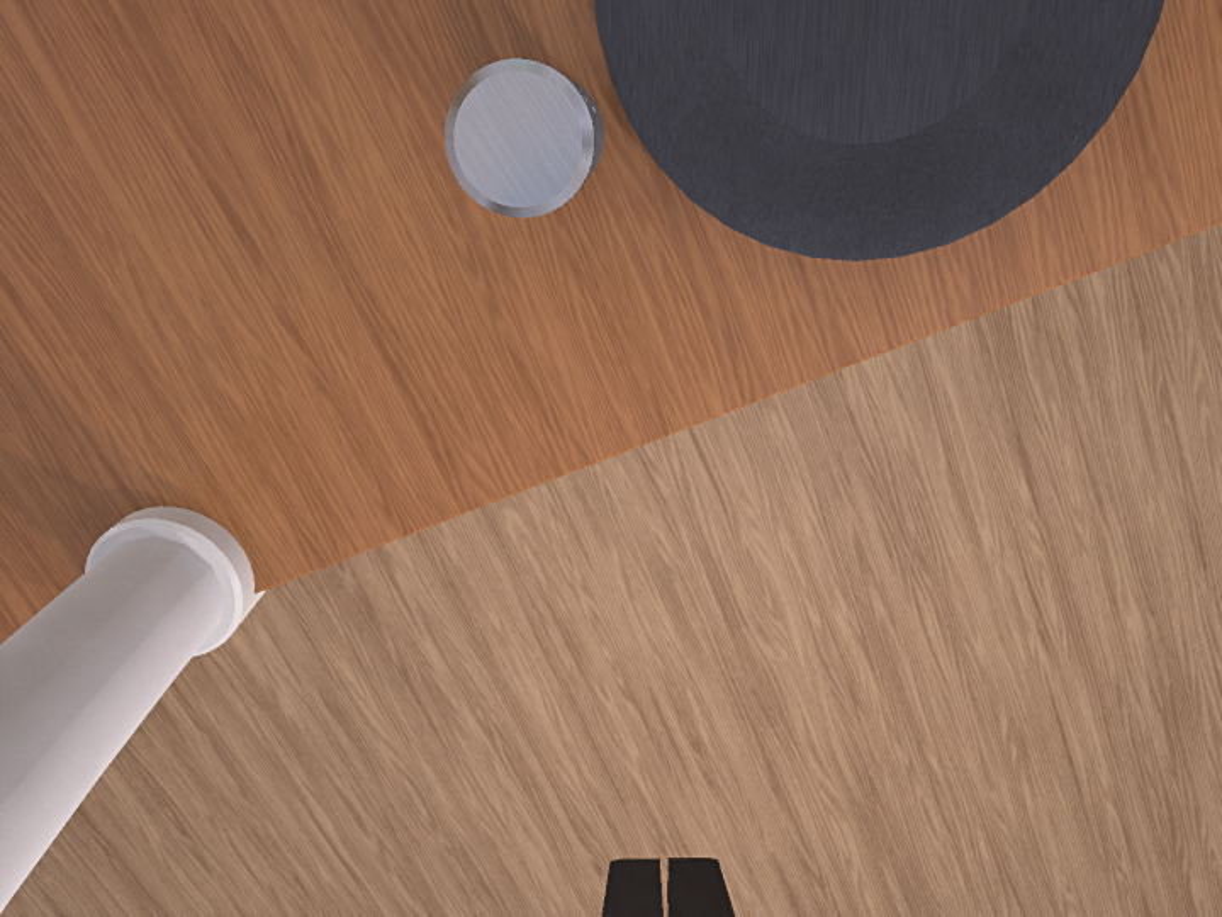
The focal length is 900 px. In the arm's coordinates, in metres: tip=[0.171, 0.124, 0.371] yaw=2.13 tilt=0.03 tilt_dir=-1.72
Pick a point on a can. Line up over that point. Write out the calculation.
Can: at (521, 138)
Where the gripper would land: (640, 310)
Gap right in the image ~ -0.042 m
Gap up in the image ~ 0.088 m
Image right, in the arm's axes = (cos(yaw), sin(yaw)) = (cos(2.13), sin(2.13)) = (-0.531, 0.848)
Image up, in the arm's axes = (-sin(yaw), cos(yaw)) = (-0.848, -0.531)
Move = gap right * image right + gap up * image up = -0.042 * (-0.531, 0.848) + 0.088 * (-0.848, -0.531) = (-0.052, -0.082) m
New position = tip + move = (0.171, 0.124) + (-0.052, -0.082) = (0.119, 0.042) m
Distance to move = sqrt((-0.052)**2 + (-0.082)**2) = 0.097 m
Lined up already (within 0.02 m)? 0.097 >= 0.02, so no
